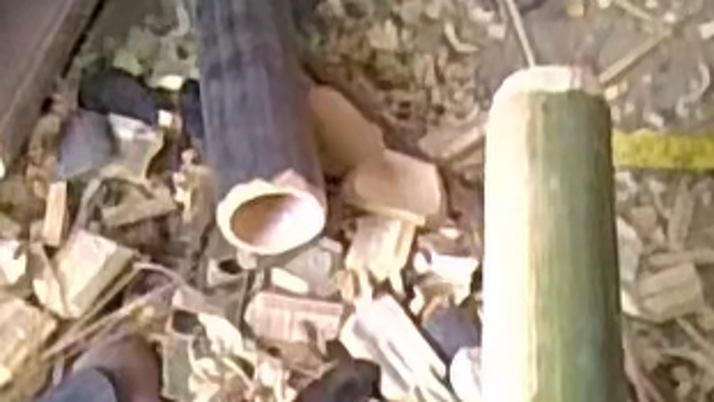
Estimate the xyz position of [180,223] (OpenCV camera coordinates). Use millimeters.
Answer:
(-96, 12, 722)

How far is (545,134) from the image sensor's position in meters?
0.641

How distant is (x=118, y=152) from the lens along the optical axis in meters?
0.734

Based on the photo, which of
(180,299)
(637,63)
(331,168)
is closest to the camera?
(180,299)

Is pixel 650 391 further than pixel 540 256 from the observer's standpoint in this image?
Yes

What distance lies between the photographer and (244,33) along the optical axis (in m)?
0.717

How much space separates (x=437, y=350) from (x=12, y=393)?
213 millimetres

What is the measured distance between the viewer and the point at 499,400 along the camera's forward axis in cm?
57.9

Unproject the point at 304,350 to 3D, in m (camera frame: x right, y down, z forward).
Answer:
(-0.027, 0.076, 0.678)

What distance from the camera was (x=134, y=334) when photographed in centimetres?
67.5

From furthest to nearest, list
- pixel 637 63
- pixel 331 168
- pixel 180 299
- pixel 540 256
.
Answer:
pixel 637 63
pixel 331 168
pixel 180 299
pixel 540 256

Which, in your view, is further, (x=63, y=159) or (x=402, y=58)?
(x=402, y=58)

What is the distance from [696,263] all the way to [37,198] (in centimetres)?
36.1

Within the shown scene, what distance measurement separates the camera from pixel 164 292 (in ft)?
2.248

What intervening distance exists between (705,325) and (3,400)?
36.6 cm

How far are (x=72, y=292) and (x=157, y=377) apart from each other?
0.064 m

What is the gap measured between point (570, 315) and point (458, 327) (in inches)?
4.56

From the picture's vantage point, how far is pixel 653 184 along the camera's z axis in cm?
77.2

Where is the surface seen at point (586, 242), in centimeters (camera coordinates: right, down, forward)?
(10.3, 1.9, 61.3)

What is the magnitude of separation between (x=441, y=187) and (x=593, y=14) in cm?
18.4

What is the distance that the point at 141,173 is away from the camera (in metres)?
0.732

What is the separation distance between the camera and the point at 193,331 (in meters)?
0.675

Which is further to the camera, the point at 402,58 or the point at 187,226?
the point at 402,58
